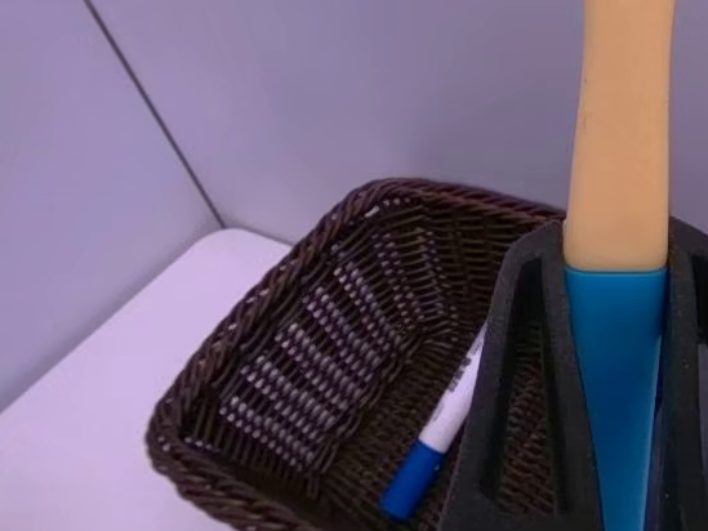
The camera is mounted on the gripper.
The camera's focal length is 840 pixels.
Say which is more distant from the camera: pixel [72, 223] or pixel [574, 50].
pixel [72, 223]

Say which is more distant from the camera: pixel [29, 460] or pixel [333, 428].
pixel [29, 460]

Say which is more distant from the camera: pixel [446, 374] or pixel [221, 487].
pixel [446, 374]

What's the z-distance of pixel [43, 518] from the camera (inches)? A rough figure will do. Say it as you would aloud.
twenty inches

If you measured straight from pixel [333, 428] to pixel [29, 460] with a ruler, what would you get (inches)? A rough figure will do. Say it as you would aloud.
eight inches

